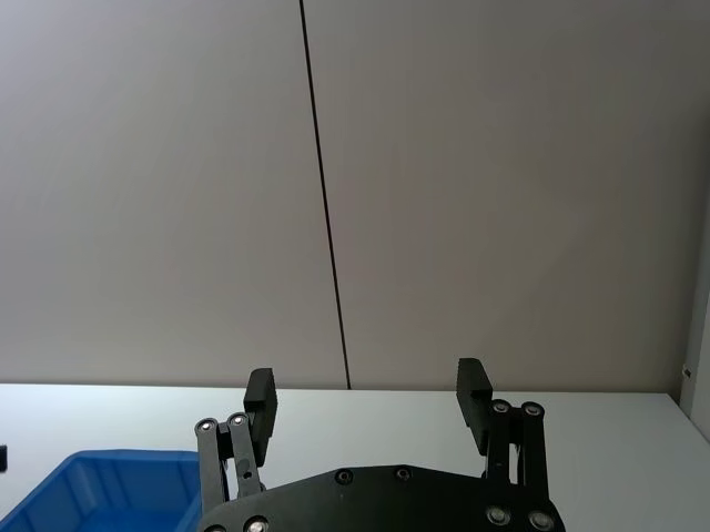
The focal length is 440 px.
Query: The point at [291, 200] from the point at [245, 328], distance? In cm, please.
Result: 21.1 centimetres.
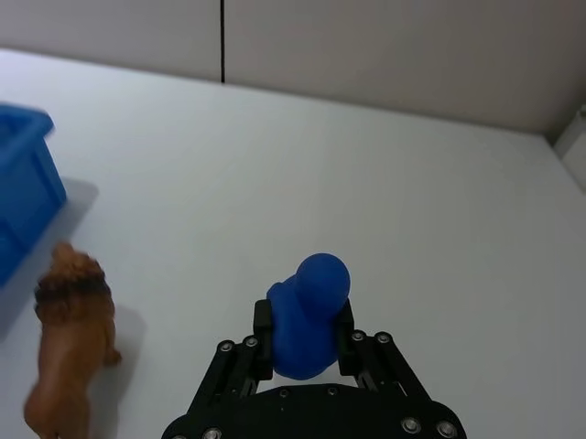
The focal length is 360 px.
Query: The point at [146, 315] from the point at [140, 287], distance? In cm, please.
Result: 2.2 centimetres.
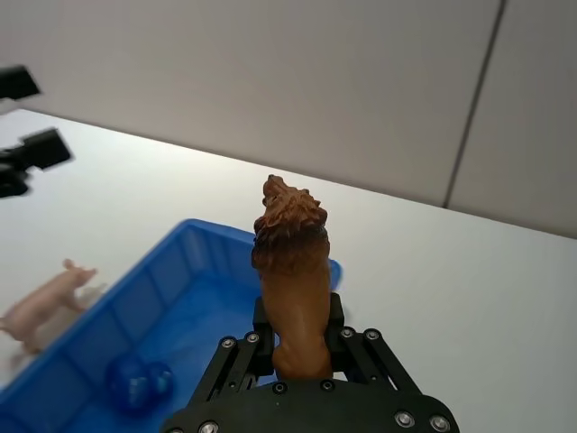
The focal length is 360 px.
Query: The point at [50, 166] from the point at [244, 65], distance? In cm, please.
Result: 37.5 centimetres.
